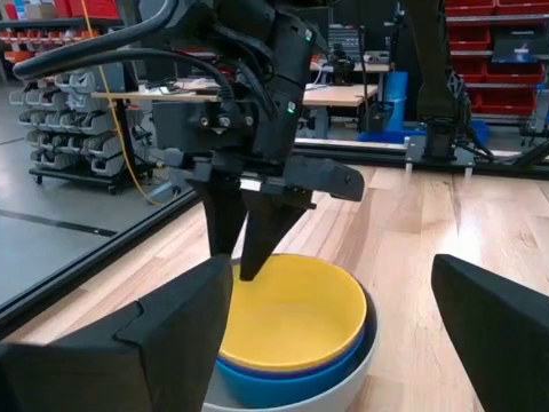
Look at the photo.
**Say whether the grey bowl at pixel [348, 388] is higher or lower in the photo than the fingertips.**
Lower

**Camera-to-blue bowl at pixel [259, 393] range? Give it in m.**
About 0.222 metres

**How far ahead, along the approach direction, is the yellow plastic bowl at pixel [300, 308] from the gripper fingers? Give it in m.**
About 0.166 metres

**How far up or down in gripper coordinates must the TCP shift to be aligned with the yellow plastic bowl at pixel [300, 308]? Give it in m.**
0.128 metres down

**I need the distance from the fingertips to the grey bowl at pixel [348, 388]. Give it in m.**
About 0.138 metres

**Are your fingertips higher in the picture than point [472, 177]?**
No

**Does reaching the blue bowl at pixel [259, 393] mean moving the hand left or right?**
Left

